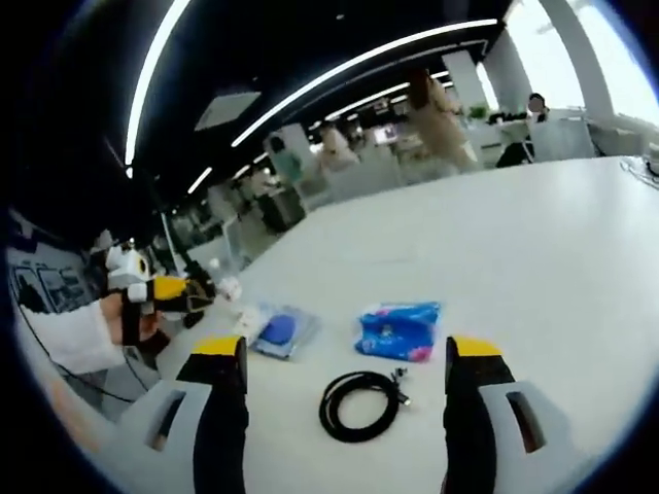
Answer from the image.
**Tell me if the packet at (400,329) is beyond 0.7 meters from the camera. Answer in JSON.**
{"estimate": false}

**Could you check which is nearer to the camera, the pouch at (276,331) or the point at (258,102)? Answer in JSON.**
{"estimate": "pouch at (276,331)"}

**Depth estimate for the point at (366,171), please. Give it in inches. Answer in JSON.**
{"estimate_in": 47.0}

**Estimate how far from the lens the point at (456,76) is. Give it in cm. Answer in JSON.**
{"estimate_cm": 353.1}

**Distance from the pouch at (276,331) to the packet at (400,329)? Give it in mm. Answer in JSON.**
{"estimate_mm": 265}

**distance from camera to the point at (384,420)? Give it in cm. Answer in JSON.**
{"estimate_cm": 18.8}

